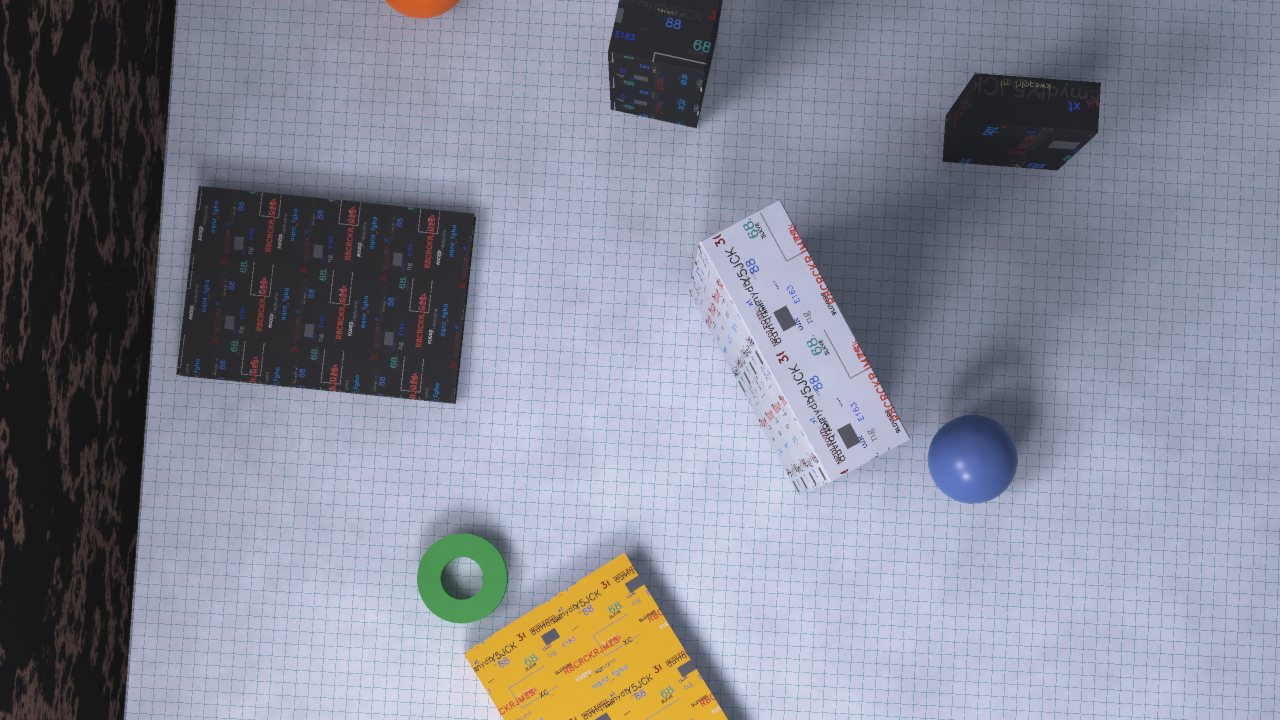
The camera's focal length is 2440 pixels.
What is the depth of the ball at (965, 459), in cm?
178.2
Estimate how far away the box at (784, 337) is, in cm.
156.4
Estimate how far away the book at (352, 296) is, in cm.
185.4
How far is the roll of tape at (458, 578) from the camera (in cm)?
181.6
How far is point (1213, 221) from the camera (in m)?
1.867
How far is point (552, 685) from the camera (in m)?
1.816
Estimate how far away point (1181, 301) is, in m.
1.862
